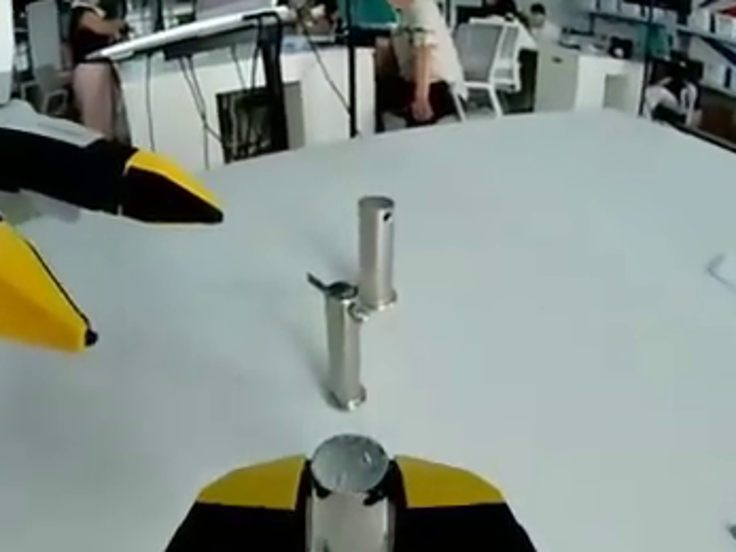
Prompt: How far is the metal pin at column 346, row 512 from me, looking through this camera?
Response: Maybe 11.0 cm.

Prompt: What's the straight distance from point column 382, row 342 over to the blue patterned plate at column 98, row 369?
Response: I don't see the blue patterned plate anywhere in the frame.

